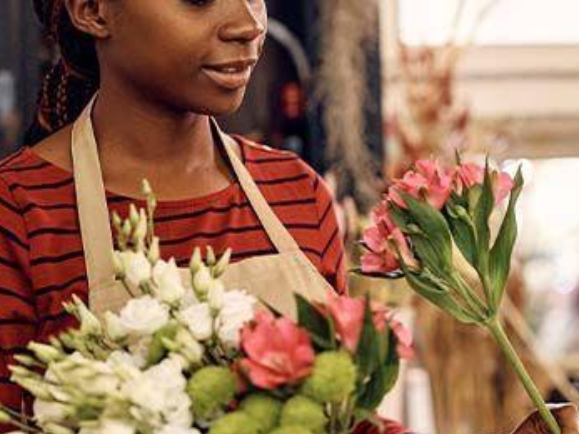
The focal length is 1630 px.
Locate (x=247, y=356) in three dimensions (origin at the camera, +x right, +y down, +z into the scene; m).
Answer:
(-0.03, 0.10, 1.12)

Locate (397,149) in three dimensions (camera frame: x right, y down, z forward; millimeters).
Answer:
(254, -159, 3828)

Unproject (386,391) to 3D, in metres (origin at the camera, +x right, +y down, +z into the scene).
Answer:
(0.07, 0.12, 1.12)

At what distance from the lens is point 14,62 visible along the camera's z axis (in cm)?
314

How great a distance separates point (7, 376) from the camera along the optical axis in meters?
1.43

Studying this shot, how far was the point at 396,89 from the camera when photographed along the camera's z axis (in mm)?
3936

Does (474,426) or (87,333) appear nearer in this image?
(87,333)

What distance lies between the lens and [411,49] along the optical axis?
156 inches

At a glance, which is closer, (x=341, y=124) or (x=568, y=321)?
(x=341, y=124)

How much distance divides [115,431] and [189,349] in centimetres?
9

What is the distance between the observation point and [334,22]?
3105mm

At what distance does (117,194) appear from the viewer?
5.00 feet

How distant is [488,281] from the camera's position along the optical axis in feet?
4.35

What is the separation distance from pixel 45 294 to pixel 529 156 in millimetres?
2826

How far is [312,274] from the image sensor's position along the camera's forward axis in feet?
5.04

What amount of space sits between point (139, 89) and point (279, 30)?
1767 mm

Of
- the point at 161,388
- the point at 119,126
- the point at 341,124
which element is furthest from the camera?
the point at 341,124

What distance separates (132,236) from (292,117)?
1879 mm

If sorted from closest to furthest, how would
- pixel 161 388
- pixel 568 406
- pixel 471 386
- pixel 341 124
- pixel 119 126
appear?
1. pixel 161 388
2. pixel 568 406
3. pixel 119 126
4. pixel 341 124
5. pixel 471 386

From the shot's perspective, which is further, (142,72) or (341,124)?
(341,124)

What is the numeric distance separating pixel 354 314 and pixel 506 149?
118 inches

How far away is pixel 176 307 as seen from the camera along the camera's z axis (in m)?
1.21

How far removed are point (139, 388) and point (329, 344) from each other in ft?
0.44
